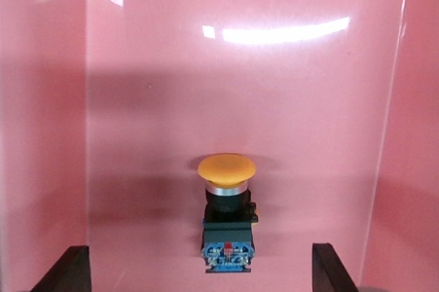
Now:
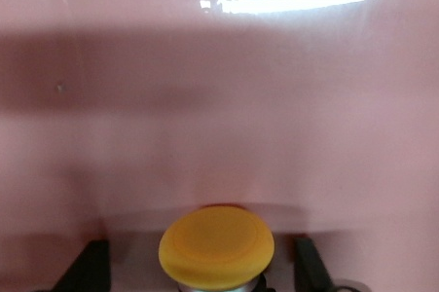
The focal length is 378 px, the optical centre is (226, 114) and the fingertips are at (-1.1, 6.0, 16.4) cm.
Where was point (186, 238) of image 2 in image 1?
[212, 163]
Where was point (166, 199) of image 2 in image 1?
[200, 149]
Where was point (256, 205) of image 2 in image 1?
[247, 155]
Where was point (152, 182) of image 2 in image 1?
[193, 140]
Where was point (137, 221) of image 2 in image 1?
[183, 162]
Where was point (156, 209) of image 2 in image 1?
[194, 155]
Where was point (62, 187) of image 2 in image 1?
[143, 143]
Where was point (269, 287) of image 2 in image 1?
[252, 201]
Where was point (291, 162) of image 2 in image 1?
[267, 132]
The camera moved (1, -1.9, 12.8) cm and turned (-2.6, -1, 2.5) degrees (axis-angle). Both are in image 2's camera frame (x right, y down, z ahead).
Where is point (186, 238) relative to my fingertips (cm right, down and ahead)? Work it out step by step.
Match in image 1: (212, 163)
Lens distortion: small
With the camera's turn undone = (212, 163) rotated by (2.6, 1, -2.5) degrees = (220, 146)
Disparity in y = 146 - 238 = -92 px
Pixels from centre = 146 - 114 = 32 px
Depth = (focal length · move down - pixels from centre · move ahead) / disparity = (378 · (-1.9) - 32 · 12.8) / (-92) = (-718.2 - 409.6) / (-92) = -1127.8 / (-92) = 12.3 cm
Right of the camera = (x - centre x) · depth / focal length = (186 - 226) · 12.3 / 378 = -1.3 cm
Down from the camera = (y - centre y) · depth / focal length = (238 - 114) · 12.3 / 378 = 4.0 cm
From the fingertips = (right, down, depth) - fingertips = (-1.3, 4.0, 12.3) - (-1.1, 6.0, 16.4) = (-0.2, -2.0, -4.1) cm
Is that point where the fingertips would close? no
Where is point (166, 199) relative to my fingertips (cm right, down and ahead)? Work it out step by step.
Match in image 1: (200, 149)
Lens distortion: small
With the camera's turn undone = (200, 149) rotated by (2.6, 1, -2.5) degrees = (208, 133)
Disparity in y = 133 - 199 = -66 px
Pixels from centre = 133 - 114 = 19 px
Depth = (focal length · move down - pixels from centre · move ahead) / disparity = (378 · (-1.9) - 19 · 12.8) / (-66) = (-718.2 - 243.2) / (-66) = -961.4 / (-66) = 14.6 cm
Right of the camera = (x - centre x) · depth / focal length = (166 - 226) · 14.6 / 378 = -2.3 cm
Down from the camera = (y - centre y) · depth / focal length = (199 - 114) · 14.6 / 378 = 3.3 cm
From the fingertips = (right, down, depth) - fingertips = (-2.3, 3.3, 14.6) - (-1.1, 6.0, 16.4) = (-1.2, -2.7, -1.8) cm
Is that point where the fingertips would close? no
